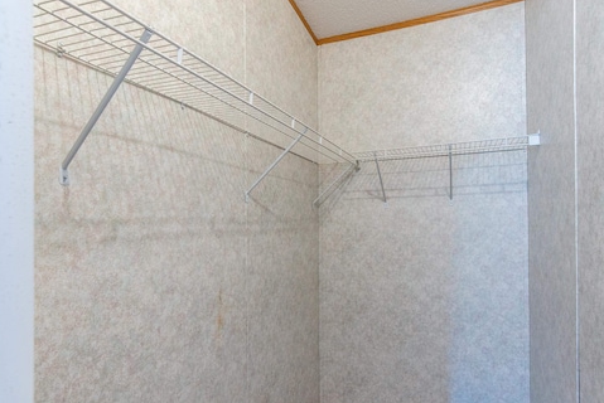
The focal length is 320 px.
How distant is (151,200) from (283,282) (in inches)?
34.8

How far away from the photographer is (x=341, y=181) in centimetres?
212

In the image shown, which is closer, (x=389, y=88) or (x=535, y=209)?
(x=535, y=209)

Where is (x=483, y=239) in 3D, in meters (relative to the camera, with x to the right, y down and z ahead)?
(1.05, 0.22, 1.75)

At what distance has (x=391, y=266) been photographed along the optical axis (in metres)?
1.95

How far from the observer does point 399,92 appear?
2014 millimetres

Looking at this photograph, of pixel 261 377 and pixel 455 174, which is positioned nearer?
pixel 261 377

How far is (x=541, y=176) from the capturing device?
1.42 meters

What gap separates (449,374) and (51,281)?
1937 millimetres

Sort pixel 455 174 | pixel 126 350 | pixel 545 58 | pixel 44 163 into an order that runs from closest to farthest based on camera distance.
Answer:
pixel 44 163, pixel 126 350, pixel 545 58, pixel 455 174

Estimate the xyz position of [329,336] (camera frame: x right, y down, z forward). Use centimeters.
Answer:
(19, 90, 205)

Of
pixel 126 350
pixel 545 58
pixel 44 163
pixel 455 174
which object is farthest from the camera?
pixel 455 174

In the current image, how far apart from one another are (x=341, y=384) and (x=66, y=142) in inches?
77.7

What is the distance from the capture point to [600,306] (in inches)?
31.4

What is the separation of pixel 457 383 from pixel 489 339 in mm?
323

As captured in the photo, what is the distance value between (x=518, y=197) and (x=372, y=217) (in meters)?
0.82

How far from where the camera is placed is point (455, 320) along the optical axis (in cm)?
177

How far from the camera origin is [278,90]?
67.8 inches

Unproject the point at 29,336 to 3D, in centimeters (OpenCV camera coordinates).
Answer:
(-28, 14, 34)

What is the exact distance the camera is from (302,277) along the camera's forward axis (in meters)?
1.87

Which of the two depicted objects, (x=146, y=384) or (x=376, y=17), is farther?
(x=376, y=17)

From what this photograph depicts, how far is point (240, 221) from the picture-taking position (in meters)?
1.36

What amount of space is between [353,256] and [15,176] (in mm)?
1862
